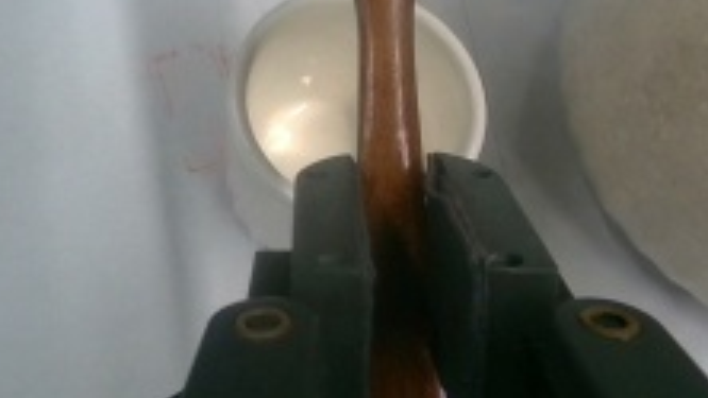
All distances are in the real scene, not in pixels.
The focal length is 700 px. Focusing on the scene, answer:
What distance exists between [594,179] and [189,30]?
147 millimetres

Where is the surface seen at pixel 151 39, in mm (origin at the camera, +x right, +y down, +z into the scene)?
(-70, -55, 236)

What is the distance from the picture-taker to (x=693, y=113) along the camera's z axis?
17.4 centimetres

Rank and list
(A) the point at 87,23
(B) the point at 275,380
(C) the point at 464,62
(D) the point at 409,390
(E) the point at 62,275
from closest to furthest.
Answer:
1. (B) the point at 275,380
2. (D) the point at 409,390
3. (C) the point at 464,62
4. (E) the point at 62,275
5. (A) the point at 87,23

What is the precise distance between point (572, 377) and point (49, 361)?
179 mm

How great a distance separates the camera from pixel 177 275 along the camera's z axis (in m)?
0.22

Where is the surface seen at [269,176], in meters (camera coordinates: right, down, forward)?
(-0.020, -0.005, 0.159)

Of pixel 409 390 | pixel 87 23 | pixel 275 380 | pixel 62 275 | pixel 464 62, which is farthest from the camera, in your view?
pixel 87 23

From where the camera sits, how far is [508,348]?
7.7 centimetres

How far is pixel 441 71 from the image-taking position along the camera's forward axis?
0.18m

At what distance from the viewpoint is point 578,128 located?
230 millimetres

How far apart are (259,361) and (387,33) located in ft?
0.20

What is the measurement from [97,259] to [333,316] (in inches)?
6.19

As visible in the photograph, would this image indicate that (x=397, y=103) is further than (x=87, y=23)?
No

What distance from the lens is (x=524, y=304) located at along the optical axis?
0.247ft

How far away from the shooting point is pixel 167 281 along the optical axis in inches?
8.46

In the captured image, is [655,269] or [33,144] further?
[655,269]

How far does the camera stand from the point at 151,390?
0.21 m

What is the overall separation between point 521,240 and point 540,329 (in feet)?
0.04

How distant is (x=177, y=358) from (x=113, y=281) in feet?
0.10

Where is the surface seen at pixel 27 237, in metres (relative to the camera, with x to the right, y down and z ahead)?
(-0.101, 0.012, 0.211)

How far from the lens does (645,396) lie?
0.201 feet

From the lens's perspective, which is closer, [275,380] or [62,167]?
[275,380]
